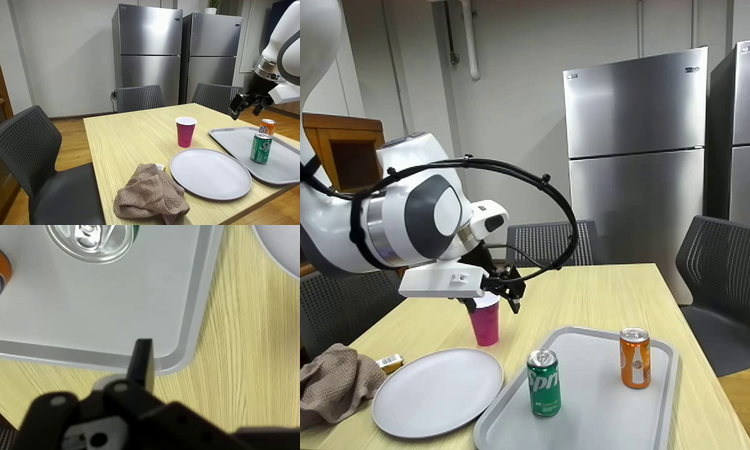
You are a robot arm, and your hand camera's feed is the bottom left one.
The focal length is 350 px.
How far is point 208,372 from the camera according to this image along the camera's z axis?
0.483 m

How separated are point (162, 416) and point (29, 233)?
0.987ft

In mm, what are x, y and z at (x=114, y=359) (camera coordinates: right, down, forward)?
(-45, 28, 469)

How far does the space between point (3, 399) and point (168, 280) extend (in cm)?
37.8

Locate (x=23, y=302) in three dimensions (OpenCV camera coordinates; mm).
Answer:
(-144, -41, 417)

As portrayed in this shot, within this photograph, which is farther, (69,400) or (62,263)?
(62,263)

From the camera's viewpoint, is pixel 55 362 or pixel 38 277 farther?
pixel 55 362

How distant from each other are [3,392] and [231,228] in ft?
1.447

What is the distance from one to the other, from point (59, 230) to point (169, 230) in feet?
0.436

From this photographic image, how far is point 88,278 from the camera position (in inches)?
14.87

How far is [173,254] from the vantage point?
0.340m

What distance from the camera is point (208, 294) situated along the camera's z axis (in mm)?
354

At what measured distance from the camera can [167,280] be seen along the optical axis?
0.365 metres

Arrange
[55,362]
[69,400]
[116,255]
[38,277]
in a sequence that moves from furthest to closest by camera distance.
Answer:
[55,362], [38,277], [116,255], [69,400]

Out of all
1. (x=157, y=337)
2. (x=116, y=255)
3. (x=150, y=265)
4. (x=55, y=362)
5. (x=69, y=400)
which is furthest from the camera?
(x=55, y=362)

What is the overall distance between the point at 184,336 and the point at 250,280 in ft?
0.342

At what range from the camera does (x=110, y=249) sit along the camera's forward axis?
21.9 centimetres

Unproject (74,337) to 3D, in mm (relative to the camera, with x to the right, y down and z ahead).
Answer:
(-94, -1, 453)

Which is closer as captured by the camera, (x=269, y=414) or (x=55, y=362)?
(x=55, y=362)

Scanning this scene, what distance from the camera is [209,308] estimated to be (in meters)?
0.392

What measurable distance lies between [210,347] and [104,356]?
139 mm

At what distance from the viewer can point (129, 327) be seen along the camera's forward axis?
427mm

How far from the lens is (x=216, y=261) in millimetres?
343
